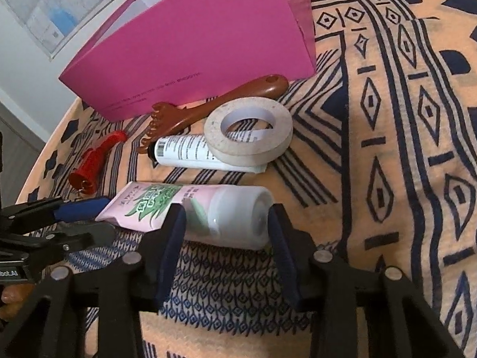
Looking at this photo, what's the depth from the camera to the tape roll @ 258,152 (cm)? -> 14.5
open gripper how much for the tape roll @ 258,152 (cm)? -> 5.8
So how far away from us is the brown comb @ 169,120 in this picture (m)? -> 0.230
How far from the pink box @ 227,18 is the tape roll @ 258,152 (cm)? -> 9.6
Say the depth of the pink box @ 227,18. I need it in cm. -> 15.7
